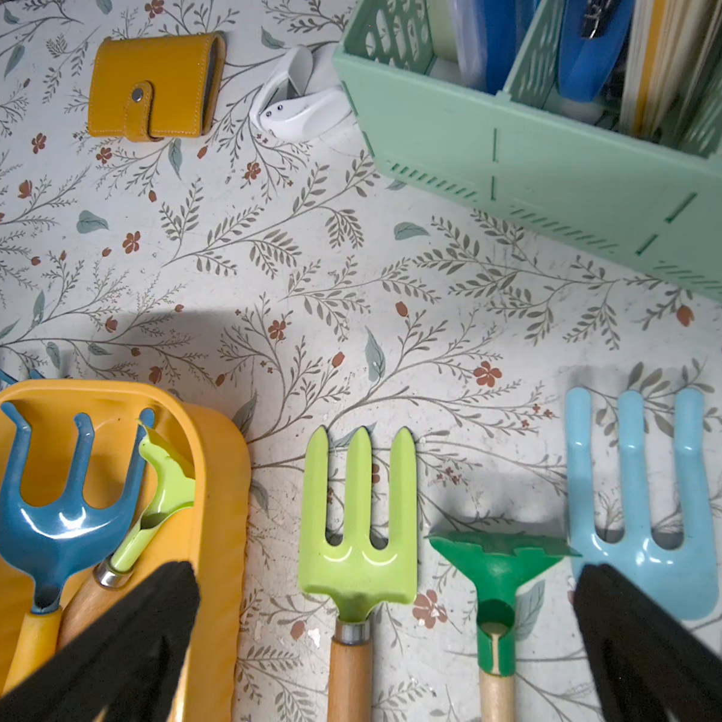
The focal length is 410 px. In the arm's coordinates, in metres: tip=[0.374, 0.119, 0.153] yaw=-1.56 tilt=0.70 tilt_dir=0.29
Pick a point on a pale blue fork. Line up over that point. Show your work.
Pale blue fork: pixel (674, 575)
Where the gripper would land: (449, 501)
Error right in the picture ≈ 0.111 m
Error up in the picture ≈ -0.027 m
Picture right, in the arm's axes = (cos(yaw), sin(yaw)) = (cos(-1.56), sin(-1.56)) = (0.011, -1.000)
Picture up, in the arm's axes = (-sin(yaw), cos(yaw)) = (1.000, 0.011)
Move = error right × picture right + error up × picture up = 0.111 × (0.011, -1.000) + (-0.027) × (1.000, 0.011) = (-0.026, -0.111) m
Goal = tip + move = (0.374, 0.119) + (-0.026, -0.111) = (0.348, 0.008) m
Distance to move = √((-0.026)² + (-0.111)²) = 0.114 m
Lined up before the move (within 0.02 m)? 0.114 ≥ 0.02, so no
